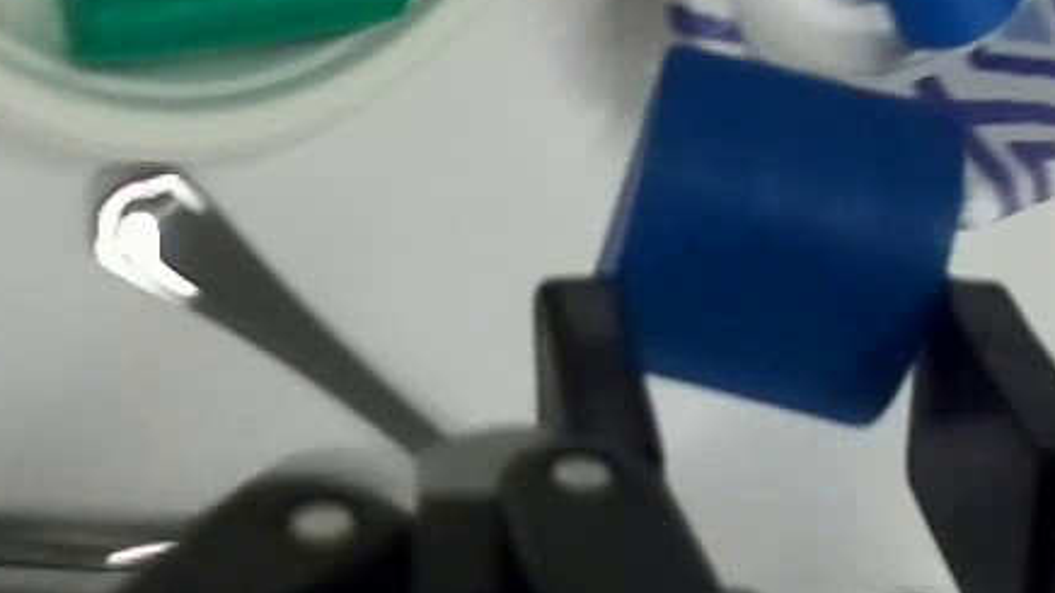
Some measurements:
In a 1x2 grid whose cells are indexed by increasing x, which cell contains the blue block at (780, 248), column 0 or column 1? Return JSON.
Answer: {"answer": "column 1"}
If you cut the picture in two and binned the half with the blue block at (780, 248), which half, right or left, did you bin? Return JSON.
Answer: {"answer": "right"}
